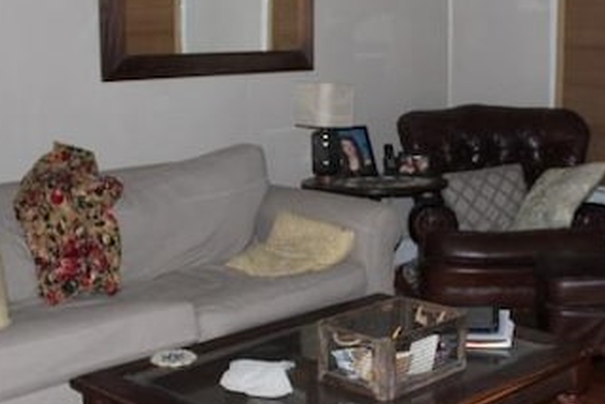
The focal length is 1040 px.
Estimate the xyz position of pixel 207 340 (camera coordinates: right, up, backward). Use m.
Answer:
(-0.33, -0.49, -3.74)

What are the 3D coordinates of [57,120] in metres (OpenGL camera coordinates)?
(-1.04, 0.35, -4.59)

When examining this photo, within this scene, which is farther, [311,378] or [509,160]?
[509,160]

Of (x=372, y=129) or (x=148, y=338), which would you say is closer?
(x=148, y=338)

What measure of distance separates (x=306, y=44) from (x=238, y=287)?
181cm

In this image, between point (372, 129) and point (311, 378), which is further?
point (372, 129)

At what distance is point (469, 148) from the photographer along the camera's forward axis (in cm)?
570

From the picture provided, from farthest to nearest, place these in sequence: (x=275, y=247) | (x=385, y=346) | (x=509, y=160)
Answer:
(x=509, y=160)
(x=275, y=247)
(x=385, y=346)

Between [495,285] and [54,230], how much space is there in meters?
2.02

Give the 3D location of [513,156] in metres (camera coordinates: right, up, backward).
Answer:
(1.17, 0.25, -5.68)

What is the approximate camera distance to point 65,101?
4.60 meters

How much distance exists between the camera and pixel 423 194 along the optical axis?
5.19 meters

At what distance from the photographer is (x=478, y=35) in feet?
20.6

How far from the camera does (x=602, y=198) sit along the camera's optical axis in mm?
5867

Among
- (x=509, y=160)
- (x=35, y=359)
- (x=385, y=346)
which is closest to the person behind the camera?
(x=385, y=346)

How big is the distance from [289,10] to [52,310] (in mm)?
2280

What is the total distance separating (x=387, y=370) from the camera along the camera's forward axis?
2.85m

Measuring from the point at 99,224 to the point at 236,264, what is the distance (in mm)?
683

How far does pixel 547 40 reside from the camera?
5.96m

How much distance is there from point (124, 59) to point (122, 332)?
156 cm

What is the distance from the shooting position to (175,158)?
5.06 metres

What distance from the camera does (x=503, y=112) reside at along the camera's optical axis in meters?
5.75

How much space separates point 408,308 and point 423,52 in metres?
3.15
